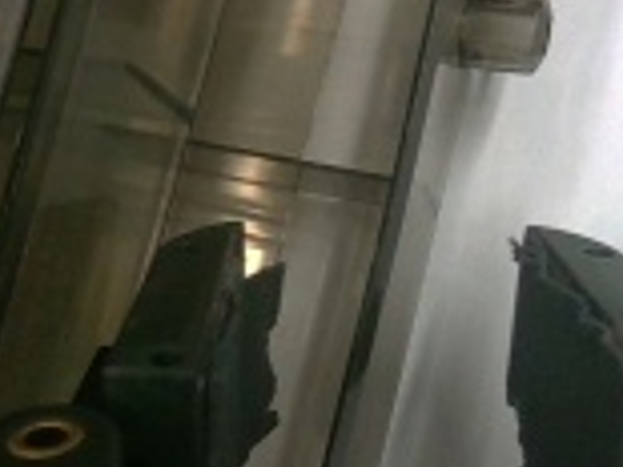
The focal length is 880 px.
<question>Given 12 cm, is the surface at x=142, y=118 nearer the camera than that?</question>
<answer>Yes.</answer>
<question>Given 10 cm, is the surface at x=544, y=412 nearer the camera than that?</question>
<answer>Yes.</answer>
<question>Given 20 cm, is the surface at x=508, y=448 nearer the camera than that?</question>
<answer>Yes.</answer>
